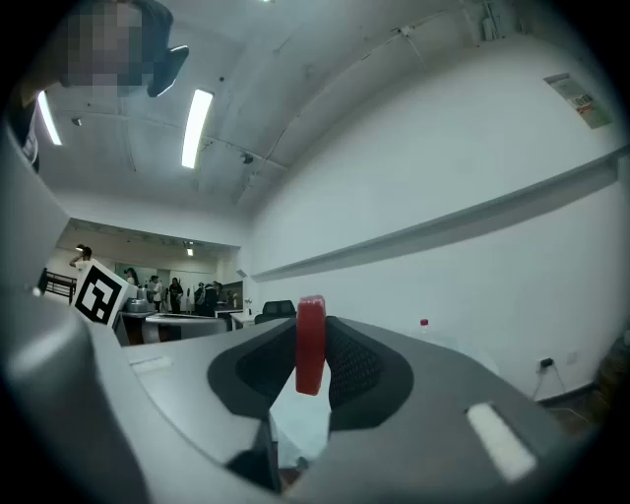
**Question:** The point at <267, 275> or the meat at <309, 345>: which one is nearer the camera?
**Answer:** The meat at <309, 345>

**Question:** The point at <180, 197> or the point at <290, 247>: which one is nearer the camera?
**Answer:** The point at <290, 247>

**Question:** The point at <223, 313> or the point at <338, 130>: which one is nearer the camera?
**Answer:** The point at <338, 130>

